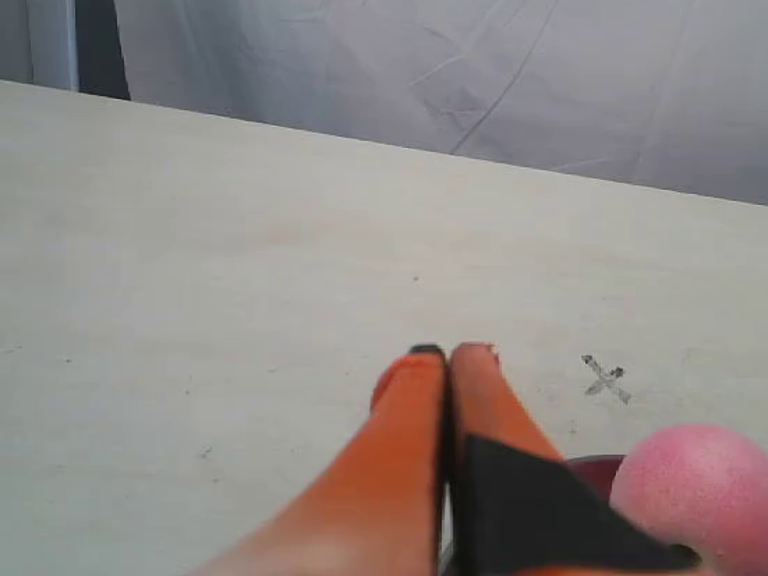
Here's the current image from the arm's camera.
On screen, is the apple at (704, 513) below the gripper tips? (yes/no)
Yes
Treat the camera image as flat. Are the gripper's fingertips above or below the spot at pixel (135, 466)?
Above
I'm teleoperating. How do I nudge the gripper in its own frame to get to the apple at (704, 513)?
Right by 4.1 inches, down by 5.6 inches, forward by 4.7 inches
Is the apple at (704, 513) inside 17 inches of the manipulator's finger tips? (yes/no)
Yes
